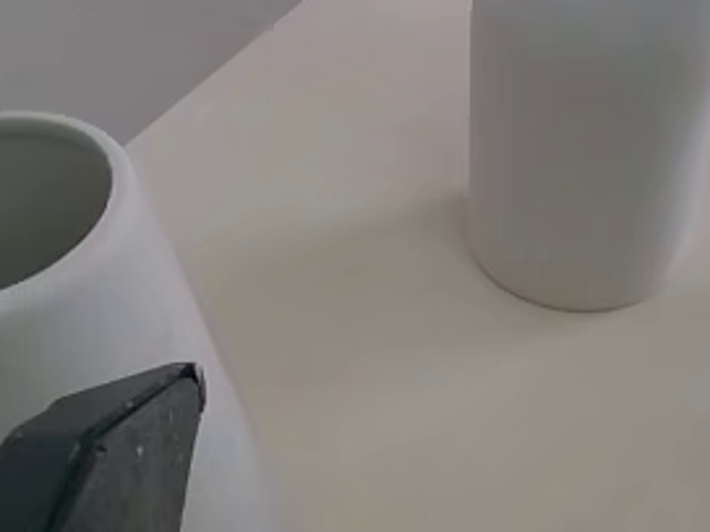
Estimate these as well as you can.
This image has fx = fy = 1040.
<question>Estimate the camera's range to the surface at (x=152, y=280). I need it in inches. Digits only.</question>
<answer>7.2</answer>
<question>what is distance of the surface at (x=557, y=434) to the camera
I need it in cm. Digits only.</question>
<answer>29.9</answer>
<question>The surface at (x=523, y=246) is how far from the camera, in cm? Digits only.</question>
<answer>32.4</answer>
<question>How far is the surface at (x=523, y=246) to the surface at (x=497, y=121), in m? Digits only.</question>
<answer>0.044</answer>
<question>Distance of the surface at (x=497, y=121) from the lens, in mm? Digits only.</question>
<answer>302</answer>
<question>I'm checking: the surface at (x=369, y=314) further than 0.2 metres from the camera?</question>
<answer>yes</answer>
